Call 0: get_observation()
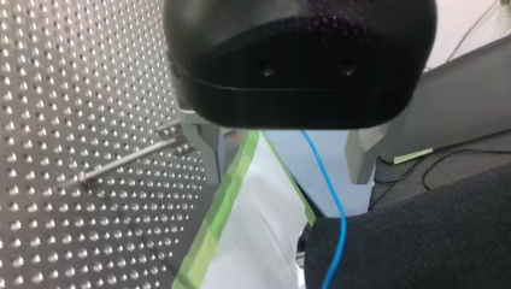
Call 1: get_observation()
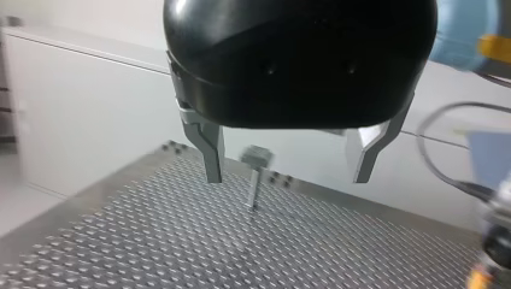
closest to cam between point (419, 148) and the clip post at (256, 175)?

the clip post at (256, 175)

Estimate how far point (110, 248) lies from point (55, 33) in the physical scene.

around 1345 mm

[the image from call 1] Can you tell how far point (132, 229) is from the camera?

around 517 mm

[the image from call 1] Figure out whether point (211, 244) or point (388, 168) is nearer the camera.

point (211, 244)

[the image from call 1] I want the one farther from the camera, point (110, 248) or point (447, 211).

point (447, 211)

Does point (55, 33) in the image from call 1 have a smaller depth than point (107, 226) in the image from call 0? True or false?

false

